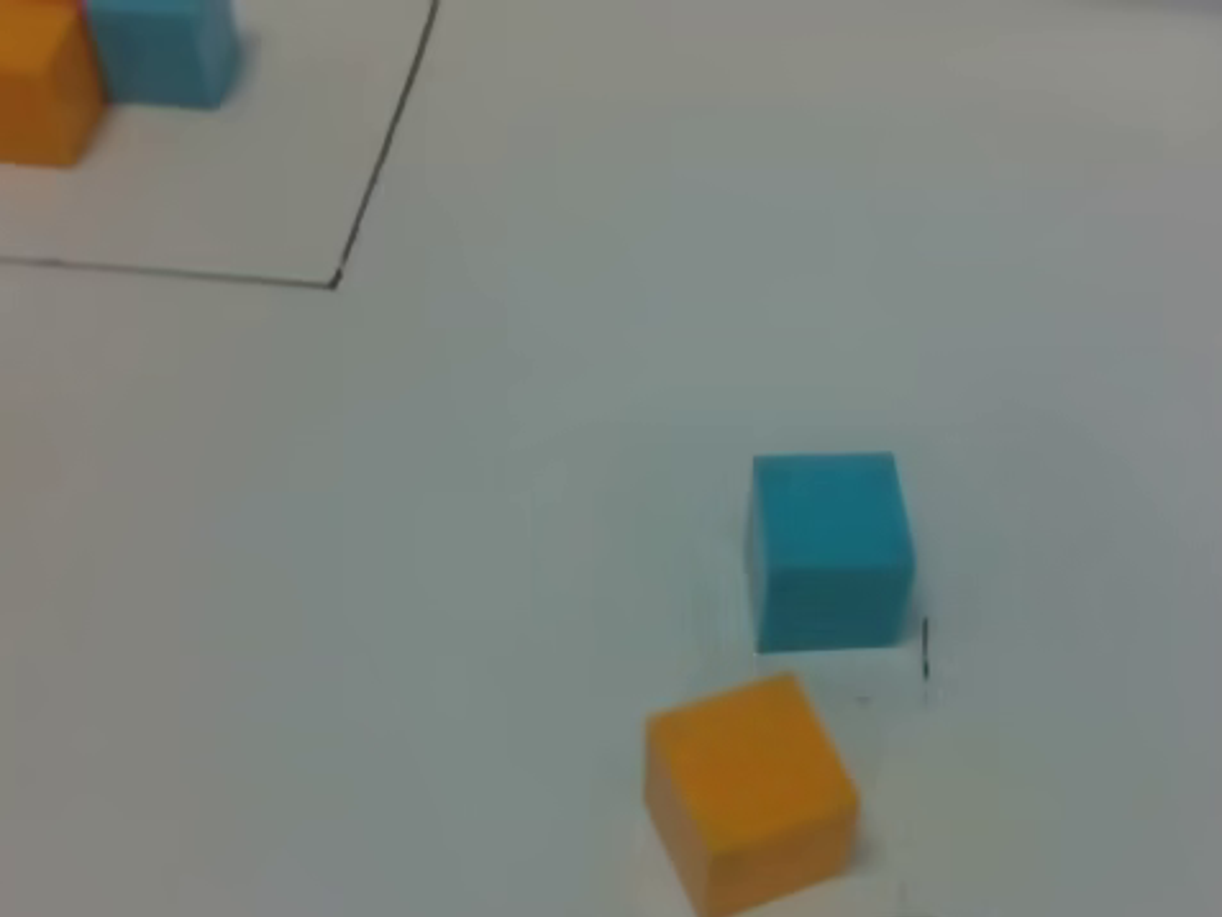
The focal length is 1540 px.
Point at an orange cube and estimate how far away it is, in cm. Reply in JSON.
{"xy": [751, 790], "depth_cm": 36.9}
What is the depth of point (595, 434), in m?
0.497
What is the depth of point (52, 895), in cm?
39.3
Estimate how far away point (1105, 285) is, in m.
0.548
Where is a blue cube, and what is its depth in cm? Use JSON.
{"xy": [833, 549], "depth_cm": 41.4}
